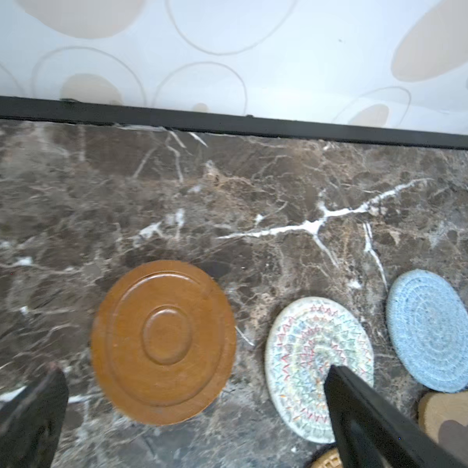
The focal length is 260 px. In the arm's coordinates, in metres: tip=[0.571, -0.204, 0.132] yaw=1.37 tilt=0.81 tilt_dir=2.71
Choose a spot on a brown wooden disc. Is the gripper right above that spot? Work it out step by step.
Brown wooden disc: at (164, 327)
Going straight down, the gripper lands at: (159, 354)
Offset right in the picture ≈ 0.002 m
Offset up in the picture ≈ 0.019 m
Picture right, in the arm's axes = (cos(yaw), sin(yaw)) = (cos(1.37), sin(1.37)) = (0.199, 0.980)
Picture up, in the arm's axes = (-sin(yaw), cos(yaw)) = (-0.980, 0.199)
Move = offset right · picture right + offset up · picture up = 0.002 · (0.199, 0.980) + 0.019 · (-0.980, 0.199) = (-0.018, 0.006) m
Target = tip + move = (0.571, -0.204) + (-0.018, 0.006) = (0.553, -0.198) m
Length of the move = √((-0.018)² + 0.006²) = 0.019 m
Lined up (within 0.02 m)? 0.019 < 0.02, so yes
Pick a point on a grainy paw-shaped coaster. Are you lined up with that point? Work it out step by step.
Grainy paw-shaped coaster: at (458, 418)
Going straight down, the gripper lands at: (159, 354)
Offset right in the picture ≈ 0.278 m
Offset up in the picture ≈ -0.060 m
Picture right, in the arm's axes = (cos(yaw), sin(yaw)) = (cos(1.37), sin(1.37)) = (0.199, 0.980)
Picture up, in the arm's axes = (-sin(yaw), cos(yaw)) = (-0.980, 0.199)
Move = offset right · picture right + offset up · picture up = 0.278 · (0.199, 0.980) + (-0.060) · (-0.980, 0.199) = (0.114, 0.261) m
Target = tip + move = (0.571, -0.204) + (0.114, 0.261) = (0.685, 0.057) m
Length of the move = √(0.114² + 0.261²) = 0.285 m
Lined up (within 0.02 m)? 0.285 ≥ 0.02, so no
